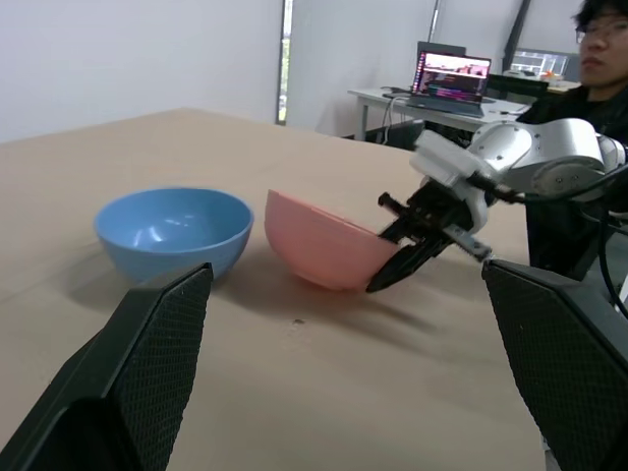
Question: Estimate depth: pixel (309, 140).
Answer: 802 mm

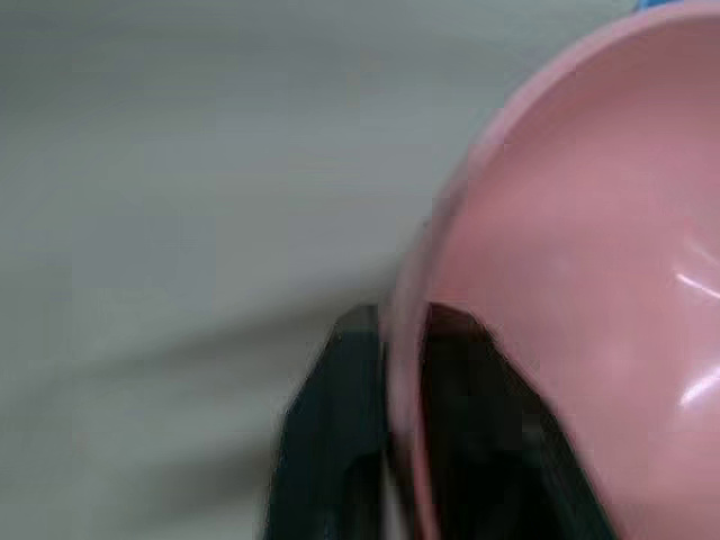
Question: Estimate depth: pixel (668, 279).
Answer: 128 mm

